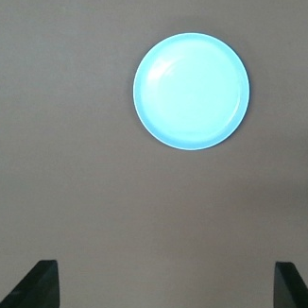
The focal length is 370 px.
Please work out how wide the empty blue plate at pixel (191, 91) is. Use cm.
18.6

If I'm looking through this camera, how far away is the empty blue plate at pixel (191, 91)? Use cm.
59.5

